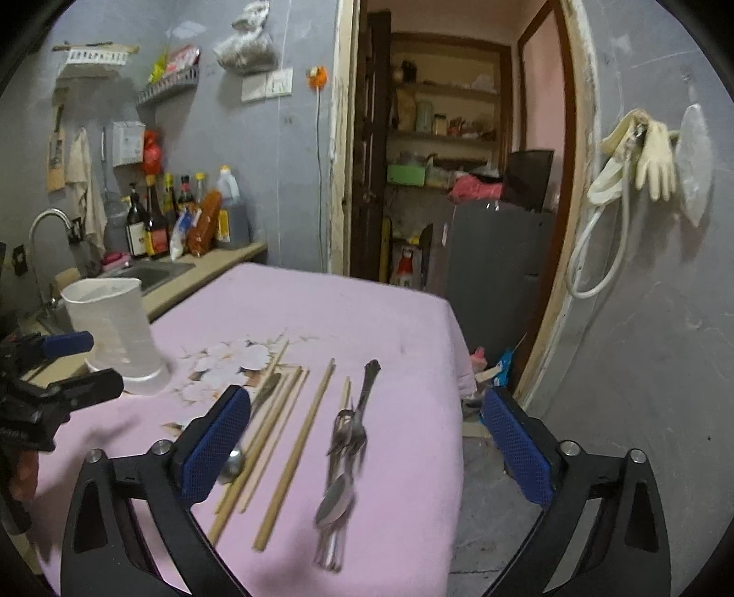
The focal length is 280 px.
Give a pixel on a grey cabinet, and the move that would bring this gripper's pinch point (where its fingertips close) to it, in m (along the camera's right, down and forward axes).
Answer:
[496,257], offset (0.542, -0.238, 0.932)

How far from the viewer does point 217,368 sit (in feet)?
1.03

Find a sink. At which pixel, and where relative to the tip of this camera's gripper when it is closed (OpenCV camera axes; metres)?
[147,276], offset (-0.643, -0.127, 0.524)

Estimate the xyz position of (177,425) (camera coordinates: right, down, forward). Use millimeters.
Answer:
(-193, 122, 226)

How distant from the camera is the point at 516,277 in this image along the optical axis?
3.552 feet

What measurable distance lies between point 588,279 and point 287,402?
0.86m

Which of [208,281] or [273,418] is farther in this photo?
[208,281]

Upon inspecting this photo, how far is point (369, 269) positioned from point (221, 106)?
42.80 inches

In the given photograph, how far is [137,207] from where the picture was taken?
26.05 inches

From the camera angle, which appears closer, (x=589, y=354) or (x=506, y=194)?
(x=589, y=354)

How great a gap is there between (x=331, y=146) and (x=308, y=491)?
761mm

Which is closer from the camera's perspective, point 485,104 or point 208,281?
point 208,281

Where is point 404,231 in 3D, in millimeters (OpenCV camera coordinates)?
(299, -549, 2002)

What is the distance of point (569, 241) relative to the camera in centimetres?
65.7

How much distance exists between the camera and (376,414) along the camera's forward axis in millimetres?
268

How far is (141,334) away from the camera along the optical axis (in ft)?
0.80

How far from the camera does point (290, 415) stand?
0.863ft

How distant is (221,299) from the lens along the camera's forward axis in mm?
479

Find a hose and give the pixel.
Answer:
(626,191)

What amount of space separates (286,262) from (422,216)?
137.0 cm
